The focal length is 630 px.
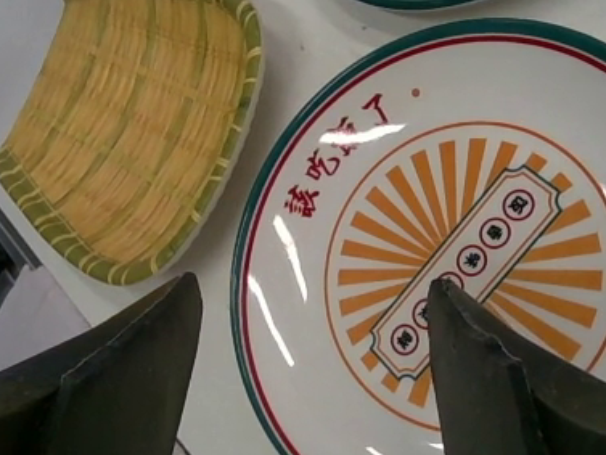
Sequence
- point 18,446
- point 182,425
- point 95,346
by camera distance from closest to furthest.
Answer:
point 18,446 → point 95,346 → point 182,425

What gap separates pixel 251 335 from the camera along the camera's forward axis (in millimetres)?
286

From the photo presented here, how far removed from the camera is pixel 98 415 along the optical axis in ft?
0.294

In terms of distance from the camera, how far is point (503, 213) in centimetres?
24.2

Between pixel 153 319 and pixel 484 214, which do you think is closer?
pixel 153 319

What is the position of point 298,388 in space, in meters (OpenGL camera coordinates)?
(-0.002, -0.071, -0.279)

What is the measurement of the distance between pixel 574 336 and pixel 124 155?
271 mm

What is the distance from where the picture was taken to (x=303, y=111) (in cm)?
28.9

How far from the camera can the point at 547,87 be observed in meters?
0.240

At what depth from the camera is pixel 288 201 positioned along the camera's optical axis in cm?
29.4

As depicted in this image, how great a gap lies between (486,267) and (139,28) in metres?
0.262

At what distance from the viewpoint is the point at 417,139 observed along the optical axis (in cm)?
27.3

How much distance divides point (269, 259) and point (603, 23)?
0.173m

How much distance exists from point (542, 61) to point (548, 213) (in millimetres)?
58

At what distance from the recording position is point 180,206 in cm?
33.6

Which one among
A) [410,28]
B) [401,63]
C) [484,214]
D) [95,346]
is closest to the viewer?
[95,346]

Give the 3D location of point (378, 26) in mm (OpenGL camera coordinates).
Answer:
(37, 98, -303)

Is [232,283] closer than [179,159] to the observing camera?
Yes

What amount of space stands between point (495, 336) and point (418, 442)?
0.157 meters

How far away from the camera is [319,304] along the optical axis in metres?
0.286

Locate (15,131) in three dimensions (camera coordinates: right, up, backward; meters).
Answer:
(-0.192, 0.065, -0.429)

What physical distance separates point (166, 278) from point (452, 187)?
0.169 meters
